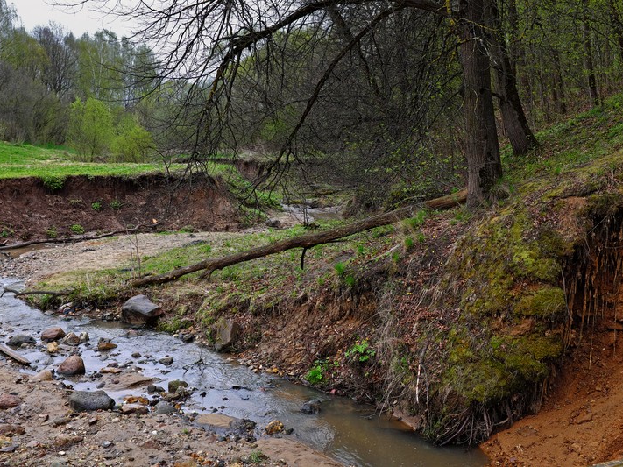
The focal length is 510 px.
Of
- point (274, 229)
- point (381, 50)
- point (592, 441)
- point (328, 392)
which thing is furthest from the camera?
point (274, 229)

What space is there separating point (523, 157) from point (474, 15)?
5.33 m

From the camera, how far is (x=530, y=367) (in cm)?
517

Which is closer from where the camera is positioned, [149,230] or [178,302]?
[178,302]

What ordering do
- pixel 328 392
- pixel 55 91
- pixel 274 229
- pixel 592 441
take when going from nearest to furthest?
pixel 592 441
pixel 328 392
pixel 274 229
pixel 55 91

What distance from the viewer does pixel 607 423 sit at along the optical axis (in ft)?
15.1

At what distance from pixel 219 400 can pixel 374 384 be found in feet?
6.66

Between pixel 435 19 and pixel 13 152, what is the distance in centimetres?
3250

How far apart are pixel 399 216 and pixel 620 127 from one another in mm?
4817

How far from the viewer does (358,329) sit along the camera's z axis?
7.10 m

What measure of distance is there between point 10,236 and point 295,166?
15433 millimetres

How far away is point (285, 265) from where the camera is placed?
1015cm

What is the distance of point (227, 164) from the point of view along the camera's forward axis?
29.1 feet

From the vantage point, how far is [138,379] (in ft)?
23.6

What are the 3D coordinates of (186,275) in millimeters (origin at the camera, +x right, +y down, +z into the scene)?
(-2789, 935, 11201)

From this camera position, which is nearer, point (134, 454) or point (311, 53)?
point (134, 454)

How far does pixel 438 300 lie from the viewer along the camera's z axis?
6.26 meters

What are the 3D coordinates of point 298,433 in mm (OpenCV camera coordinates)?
(-150, 2254, 5713)

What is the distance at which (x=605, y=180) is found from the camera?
581cm

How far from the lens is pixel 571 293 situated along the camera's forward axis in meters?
5.51

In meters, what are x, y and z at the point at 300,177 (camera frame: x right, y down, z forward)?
(-0.21, -1.10, 9.94)

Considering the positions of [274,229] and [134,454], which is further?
[274,229]

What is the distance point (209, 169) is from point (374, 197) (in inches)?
204
